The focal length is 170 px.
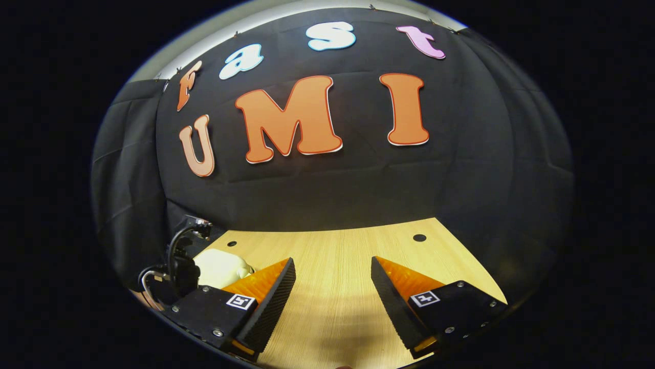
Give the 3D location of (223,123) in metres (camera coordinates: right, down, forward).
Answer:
(-0.398, -0.282, 0.471)

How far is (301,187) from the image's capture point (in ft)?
1.832

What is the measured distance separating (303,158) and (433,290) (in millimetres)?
502

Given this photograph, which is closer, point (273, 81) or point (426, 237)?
point (273, 81)

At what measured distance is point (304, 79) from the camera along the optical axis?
0.398 m

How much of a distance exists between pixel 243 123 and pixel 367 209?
56.9cm

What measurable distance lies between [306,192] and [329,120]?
285mm

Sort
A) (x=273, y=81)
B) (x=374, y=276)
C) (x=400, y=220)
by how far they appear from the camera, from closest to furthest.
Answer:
(x=374, y=276)
(x=273, y=81)
(x=400, y=220)

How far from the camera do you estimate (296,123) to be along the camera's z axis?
0.457 metres

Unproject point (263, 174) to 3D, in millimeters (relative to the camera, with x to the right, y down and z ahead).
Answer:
(-233, -61, 545)

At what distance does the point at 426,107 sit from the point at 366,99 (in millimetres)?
204

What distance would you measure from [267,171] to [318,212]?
0.249m

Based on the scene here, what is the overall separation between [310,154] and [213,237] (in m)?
0.725

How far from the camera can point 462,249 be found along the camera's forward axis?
384 mm

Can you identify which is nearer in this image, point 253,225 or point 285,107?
point 285,107

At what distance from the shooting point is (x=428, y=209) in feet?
1.861

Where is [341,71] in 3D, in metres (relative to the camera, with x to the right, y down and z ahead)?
(0.037, -0.417, 0.383)

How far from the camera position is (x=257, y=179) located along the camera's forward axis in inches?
21.84

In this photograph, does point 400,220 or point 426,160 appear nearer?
point 426,160

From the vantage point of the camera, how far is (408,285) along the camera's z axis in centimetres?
8.7

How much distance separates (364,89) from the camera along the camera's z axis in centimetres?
40.2

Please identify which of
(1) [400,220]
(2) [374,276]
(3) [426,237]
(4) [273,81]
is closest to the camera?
(2) [374,276]

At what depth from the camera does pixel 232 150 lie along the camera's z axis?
1.677ft
